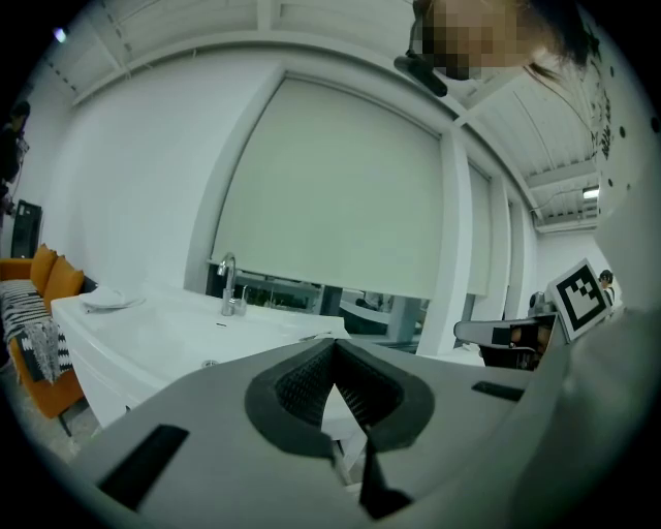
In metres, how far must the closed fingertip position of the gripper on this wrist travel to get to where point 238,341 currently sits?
0.55

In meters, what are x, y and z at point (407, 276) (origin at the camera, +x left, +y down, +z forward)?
(-0.521, 0.096, 1.019)

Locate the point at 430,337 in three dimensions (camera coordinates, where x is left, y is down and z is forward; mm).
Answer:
(-761, 584, 1030)

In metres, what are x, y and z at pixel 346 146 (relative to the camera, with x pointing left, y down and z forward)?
(-0.094, -0.782, 0.902)

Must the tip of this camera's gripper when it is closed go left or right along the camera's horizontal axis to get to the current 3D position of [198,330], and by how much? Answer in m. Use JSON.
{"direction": "left", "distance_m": 0.507}

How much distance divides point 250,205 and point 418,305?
1.65 metres

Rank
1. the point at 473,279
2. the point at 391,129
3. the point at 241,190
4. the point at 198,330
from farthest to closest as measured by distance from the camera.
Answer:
the point at 473,279, the point at 391,129, the point at 241,190, the point at 198,330

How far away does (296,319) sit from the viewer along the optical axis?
0.65 metres

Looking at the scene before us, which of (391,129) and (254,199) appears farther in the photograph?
(391,129)

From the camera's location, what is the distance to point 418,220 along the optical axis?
1.04 m

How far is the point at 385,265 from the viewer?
0.97 meters

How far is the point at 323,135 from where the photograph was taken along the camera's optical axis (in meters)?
0.86

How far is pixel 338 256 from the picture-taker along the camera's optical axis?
0.90 meters

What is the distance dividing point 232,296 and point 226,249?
1.109 ft

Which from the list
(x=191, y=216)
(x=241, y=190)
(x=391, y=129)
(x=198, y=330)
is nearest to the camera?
(x=198, y=330)

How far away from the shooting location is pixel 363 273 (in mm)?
937

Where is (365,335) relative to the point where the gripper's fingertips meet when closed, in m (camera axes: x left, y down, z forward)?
(-0.338, 0.721, 1.438)

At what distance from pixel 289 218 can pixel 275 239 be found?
0.458 ft

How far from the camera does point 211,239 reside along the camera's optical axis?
725mm

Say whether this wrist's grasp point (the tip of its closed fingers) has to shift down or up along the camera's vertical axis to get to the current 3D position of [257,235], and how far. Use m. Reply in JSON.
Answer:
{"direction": "up", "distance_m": 0.203}

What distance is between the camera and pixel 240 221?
76.7 cm

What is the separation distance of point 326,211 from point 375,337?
1.31 m

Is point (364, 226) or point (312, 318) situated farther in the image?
point (364, 226)

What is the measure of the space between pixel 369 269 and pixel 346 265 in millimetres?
151

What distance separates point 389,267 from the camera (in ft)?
3.22

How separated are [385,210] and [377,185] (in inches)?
6.97
